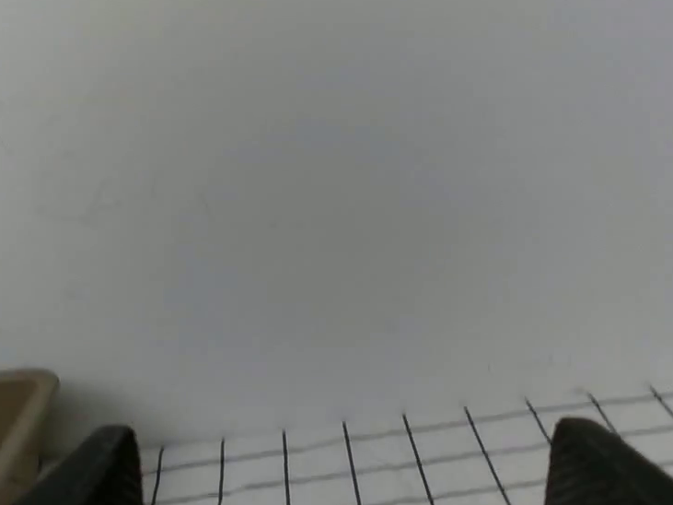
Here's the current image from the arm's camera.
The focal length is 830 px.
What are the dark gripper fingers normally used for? Grasping and holding objects
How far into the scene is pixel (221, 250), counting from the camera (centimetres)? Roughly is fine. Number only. 60
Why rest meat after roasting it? To keep its juices in
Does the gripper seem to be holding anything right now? No, nothing visible
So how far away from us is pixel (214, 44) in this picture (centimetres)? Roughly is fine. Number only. 55
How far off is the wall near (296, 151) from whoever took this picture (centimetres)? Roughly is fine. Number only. 58
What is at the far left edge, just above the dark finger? It is part of a brownish, open container-like object with a rounded rim.
